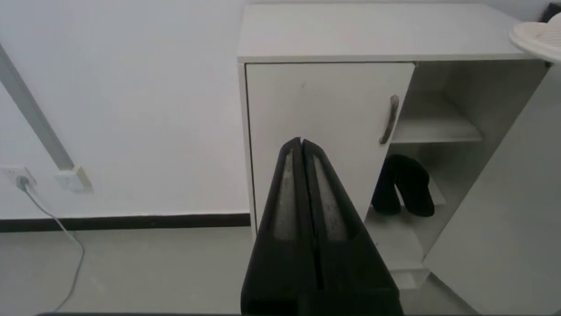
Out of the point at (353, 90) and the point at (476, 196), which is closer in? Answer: the point at (353, 90)
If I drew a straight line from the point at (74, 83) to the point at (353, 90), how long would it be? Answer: 0.618 m
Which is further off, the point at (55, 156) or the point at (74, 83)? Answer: the point at (55, 156)
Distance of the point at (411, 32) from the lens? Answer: 0.451 m
